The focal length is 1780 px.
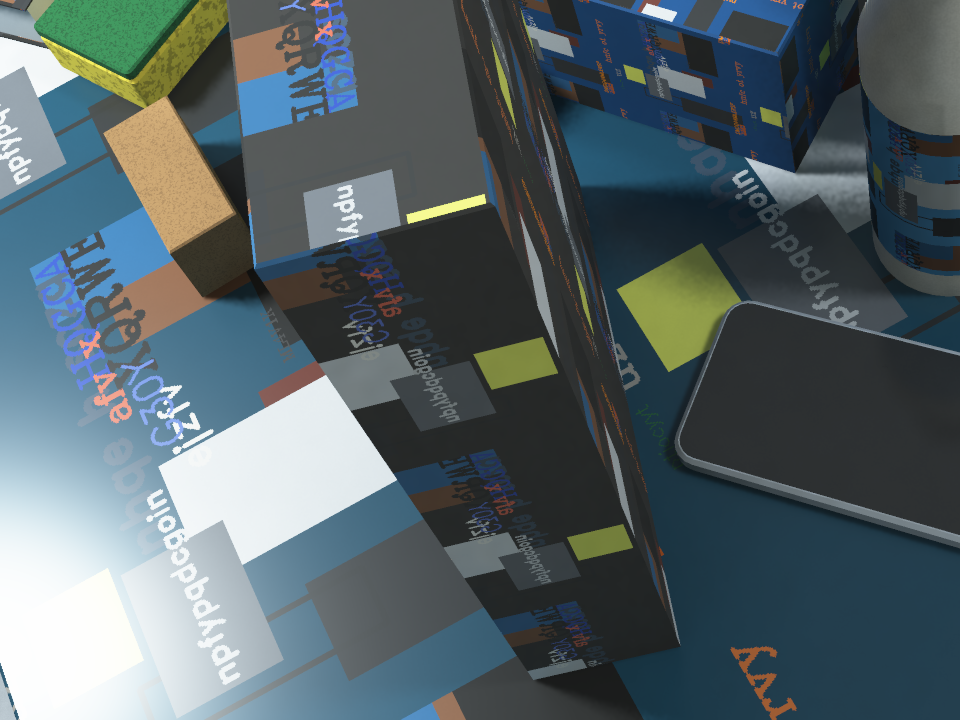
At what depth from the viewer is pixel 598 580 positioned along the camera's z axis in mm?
541

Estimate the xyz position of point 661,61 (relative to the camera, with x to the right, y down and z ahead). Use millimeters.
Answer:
(67, -110, 656)

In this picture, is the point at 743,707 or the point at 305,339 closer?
the point at 305,339

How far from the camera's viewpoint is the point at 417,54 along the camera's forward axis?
383mm

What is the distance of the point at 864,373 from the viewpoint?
0.625 metres

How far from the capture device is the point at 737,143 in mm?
680

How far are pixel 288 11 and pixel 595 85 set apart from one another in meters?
0.314

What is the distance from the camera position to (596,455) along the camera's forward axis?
0.467m

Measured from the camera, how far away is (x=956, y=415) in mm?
610

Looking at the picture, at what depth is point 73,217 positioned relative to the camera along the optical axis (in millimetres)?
751

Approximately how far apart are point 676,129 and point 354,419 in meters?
0.169

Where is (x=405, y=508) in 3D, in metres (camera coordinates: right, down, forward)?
(-0.027, 0.054, 0.652)

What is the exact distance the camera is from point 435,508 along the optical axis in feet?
1.575

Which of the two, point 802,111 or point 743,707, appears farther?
point 802,111

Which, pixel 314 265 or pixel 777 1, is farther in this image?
pixel 777 1

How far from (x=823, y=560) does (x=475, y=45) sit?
0.271m

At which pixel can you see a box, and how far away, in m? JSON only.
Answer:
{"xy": [183, 196], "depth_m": 0.696}

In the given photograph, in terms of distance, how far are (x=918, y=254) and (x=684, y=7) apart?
0.393 ft
